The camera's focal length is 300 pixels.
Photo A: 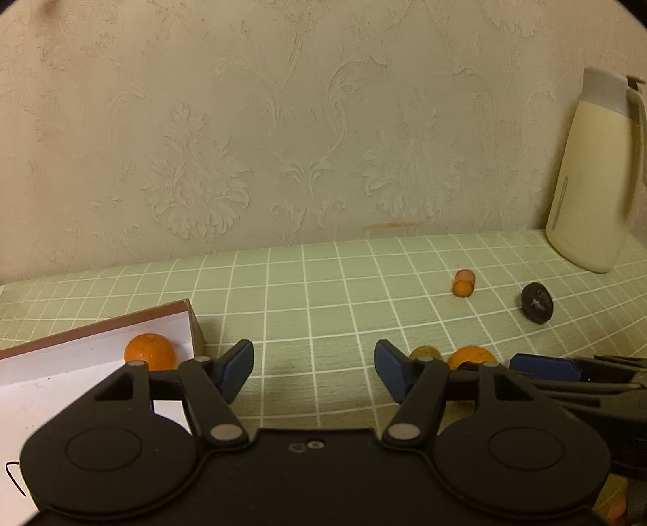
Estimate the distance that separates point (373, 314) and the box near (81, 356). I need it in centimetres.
26.5
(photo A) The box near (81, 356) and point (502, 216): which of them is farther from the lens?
point (502, 216)
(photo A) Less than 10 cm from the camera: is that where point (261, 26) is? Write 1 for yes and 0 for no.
0
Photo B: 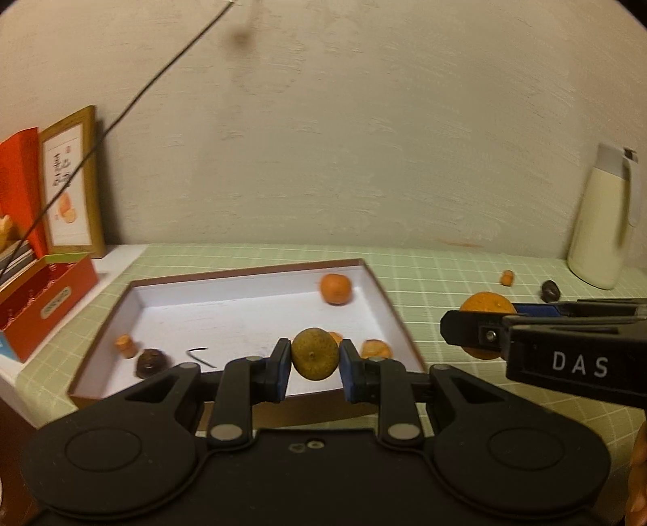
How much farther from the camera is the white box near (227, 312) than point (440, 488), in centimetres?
33.6
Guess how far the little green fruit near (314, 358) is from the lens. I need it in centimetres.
13.9
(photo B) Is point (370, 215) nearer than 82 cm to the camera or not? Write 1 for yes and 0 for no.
1
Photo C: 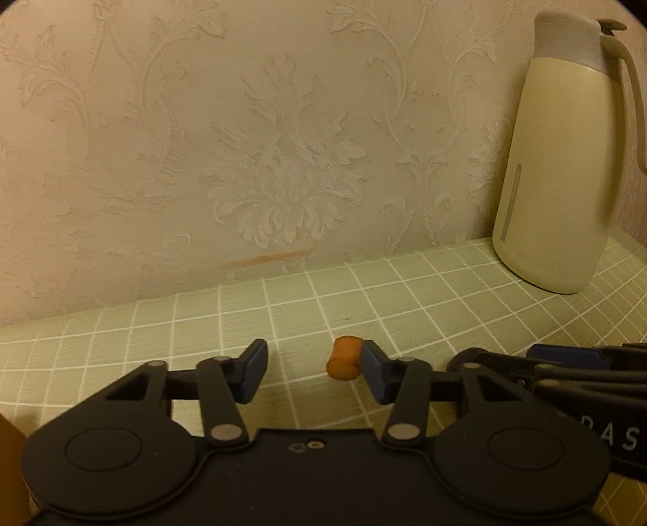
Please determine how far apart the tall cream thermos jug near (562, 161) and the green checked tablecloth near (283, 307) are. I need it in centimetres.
26.2
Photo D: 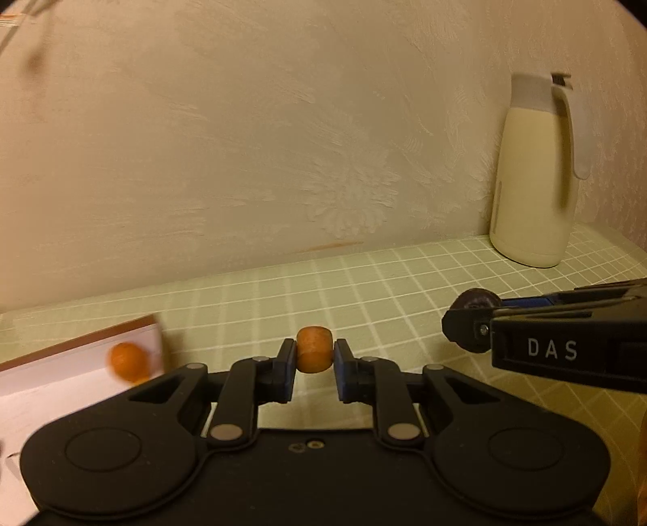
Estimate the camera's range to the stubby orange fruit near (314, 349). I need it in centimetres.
14.5
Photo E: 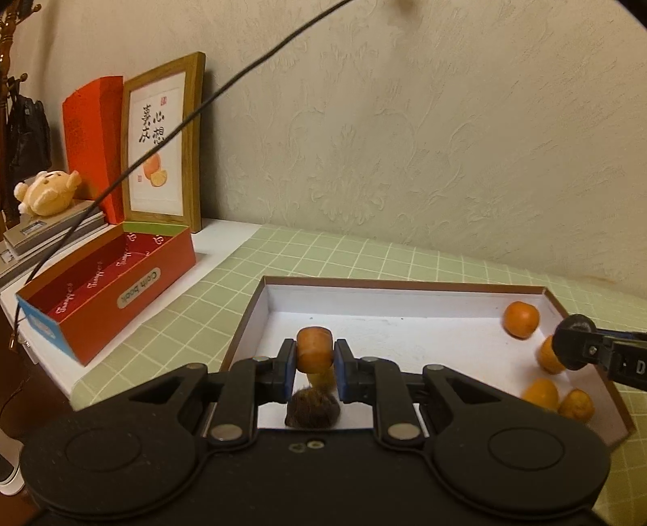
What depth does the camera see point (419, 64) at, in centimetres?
34.6
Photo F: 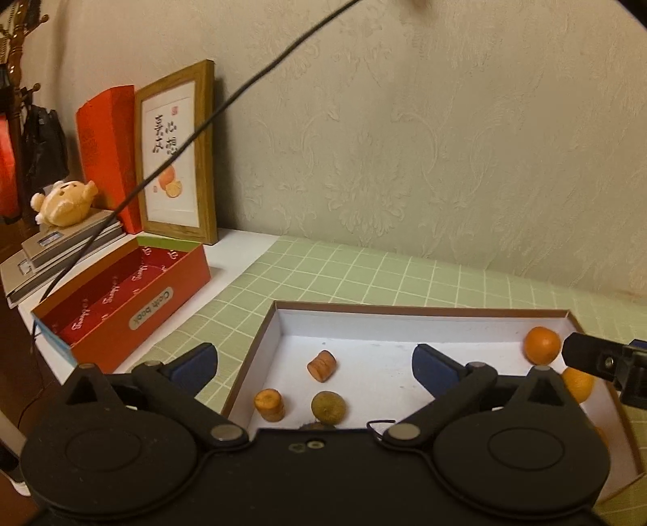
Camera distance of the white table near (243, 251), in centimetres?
50.6
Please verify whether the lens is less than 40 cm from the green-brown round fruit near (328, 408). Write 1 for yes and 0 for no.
1
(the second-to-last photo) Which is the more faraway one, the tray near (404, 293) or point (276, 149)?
point (276, 149)
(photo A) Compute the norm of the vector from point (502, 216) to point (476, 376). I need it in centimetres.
38.7
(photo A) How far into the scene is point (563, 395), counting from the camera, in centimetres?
7.7
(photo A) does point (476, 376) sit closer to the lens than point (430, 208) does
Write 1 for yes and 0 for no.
1
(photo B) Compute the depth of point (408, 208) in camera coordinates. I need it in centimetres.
52.2
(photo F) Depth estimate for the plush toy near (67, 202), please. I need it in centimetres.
52.1
